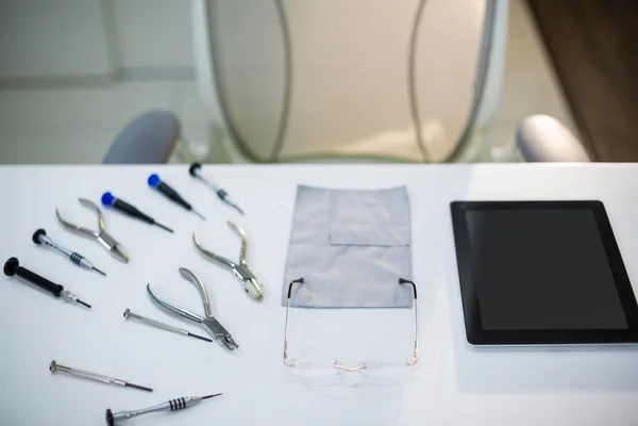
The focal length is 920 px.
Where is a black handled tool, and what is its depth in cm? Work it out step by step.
Pixel: (64, 250)
Edge pixels: (34, 233), (105, 275)
Size in the image = √((105 − 34)² + (275 − 233)²) = 82 px
Actual size ≈ 9.6 cm
Distance from the camera = focal length × actual size / size in the image = 920 × 9.6 / 82 = 107.7 cm
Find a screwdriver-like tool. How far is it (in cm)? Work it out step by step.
Pixel: (94, 376)
Edge pixels: (49, 365), (152, 391)
Size in the image = √((152 − 49)² + (391 − 365)²) = 106 px
Actual size ≈ 11.1 cm
Distance from the camera = focal length × actual size / size in the image = 920 × 11.1 / 106 = 96.3 cm
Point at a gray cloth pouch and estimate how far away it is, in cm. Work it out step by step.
Pixel: (350, 248)
Edge pixels: (284, 284), (408, 216)
Size in the image = √((408 − 284)² + (284 − 216)²) = 141 px
Actual size ≈ 16.4 cm
Distance from the camera = focal length × actual size / size in the image = 920 × 16.4 / 141 = 107.0 cm
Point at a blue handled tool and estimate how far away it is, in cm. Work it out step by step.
Pixel: (129, 210)
Edge pixels: (102, 196), (172, 231)
Size in the image = √((172 − 102)² + (231 − 196)²) = 78 px
Actual size ≈ 9.4 cm
Distance from the camera = focal length × actual size / size in the image = 920 × 9.4 / 78 = 110.9 cm
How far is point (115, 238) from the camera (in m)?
1.088
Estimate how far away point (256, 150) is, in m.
1.390
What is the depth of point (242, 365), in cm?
96.5
